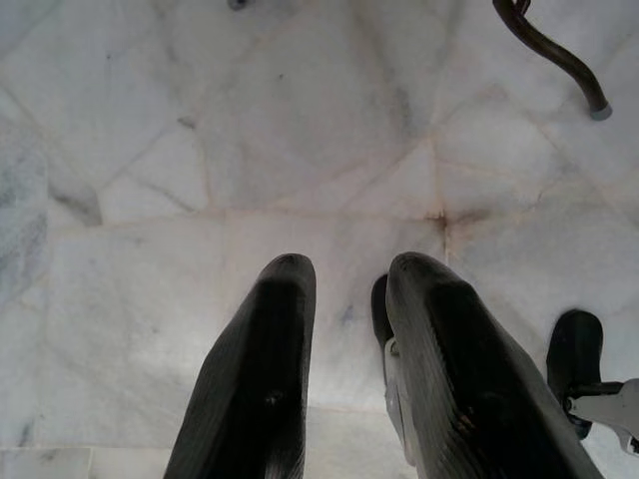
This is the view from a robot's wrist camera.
Q1. Point (x=471, y=294) and point (x=235, y=188): which is further from the camera?
A1. point (x=235, y=188)

Q2. How much distance lies between point (x=15, y=383) and point (x=428, y=120), point to point? Use mm. Roughly is fine. Write numbers in words.
A2. eight hundred twenty-nine millimetres

Q3. Point (x=428, y=120) is how far from the camera? Use mm. Roughly is fine. Write numbers in words.
A3. six hundred fifty-six millimetres

Q4. How far back from the lens is point (x=15, y=383)? Use mm. Roughly is fine. Write numbers in words.
A4. six hundred ninety-two millimetres

Q5. What is the distance between the camera and point (x=221, y=79)? Use mm. Roughly is fine. Write numbers in words.
A5. six hundred eighty-nine millimetres

Q6. Depth estimate for point (x=365, y=252), please. Use mm. Roughly is fine. Write numbers in words.
A6. six hundred fifty-two millimetres

Q7. In this photo, does point (x=192, y=90) lie less than 340 millimetres from the point the shot was taken from? Yes or no?
A7. no

